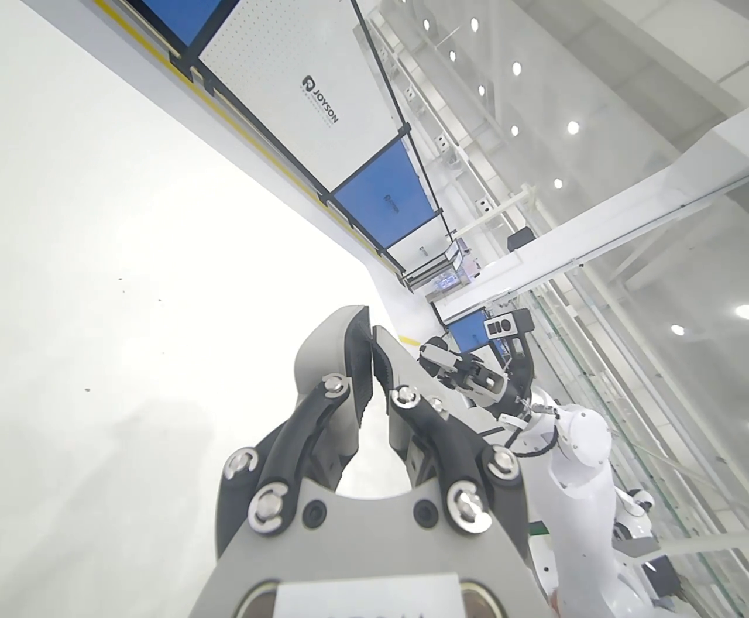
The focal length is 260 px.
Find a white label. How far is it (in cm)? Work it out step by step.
Pixel: (419, 595)
Opposite edges: (276, 595), (460, 595)
Span in pixels = 460 − 276 = 184 px
Real span ≈ 3.4 cm
Distance from the camera = focal length × real span ÷ span in pixels = 260 × 3.4 ÷ 184 = 4.8 cm
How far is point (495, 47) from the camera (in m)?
3.833
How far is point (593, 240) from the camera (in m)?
2.565
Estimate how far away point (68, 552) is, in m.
0.128
